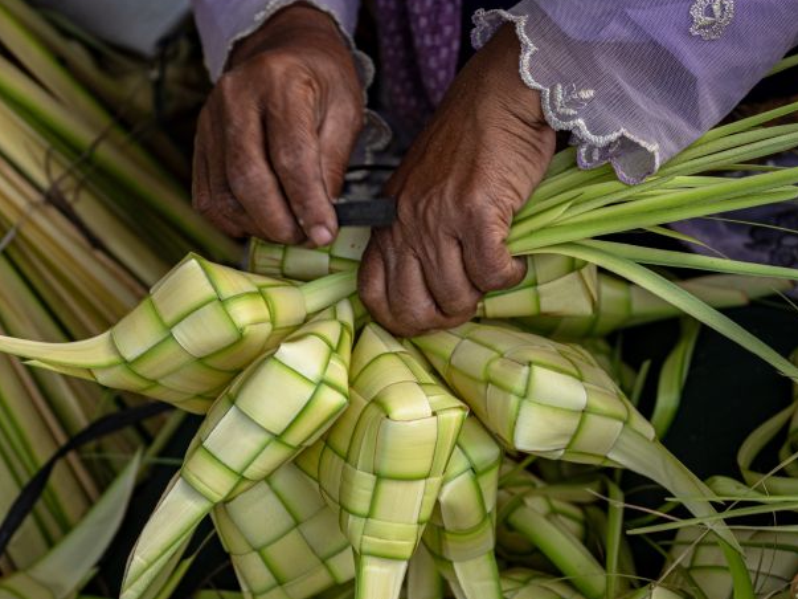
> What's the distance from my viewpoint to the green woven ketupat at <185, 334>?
79.8cm or so.
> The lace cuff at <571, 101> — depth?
The lace cuff at <571, 101> sits about 83.8cm away.
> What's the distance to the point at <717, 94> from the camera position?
84.6cm from the camera.
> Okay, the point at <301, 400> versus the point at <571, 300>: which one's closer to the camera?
Going with the point at <301, 400>.
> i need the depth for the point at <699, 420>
96.0cm from the camera.
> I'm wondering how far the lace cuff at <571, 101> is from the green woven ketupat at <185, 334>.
Around 26.4cm, point to point.
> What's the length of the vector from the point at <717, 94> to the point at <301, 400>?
I get 31.1cm.
